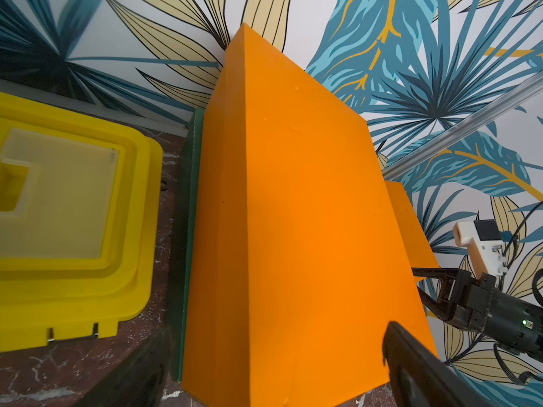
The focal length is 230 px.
For a straight-on approach to the yellow toolbox at <58, 174>, what lateral and vertical repositioning does the gripper need first? [inches]
left 6.8, then up 1.0
From the wrist camera view, how far is the orange box at <302, 284> from the fingertips? [inches] Digits only.
3.9
How deep is the yellow toolbox at <58, 174> relative to the fingertips, in the gripper's pointing direction? [inches] Digits only.
4.2
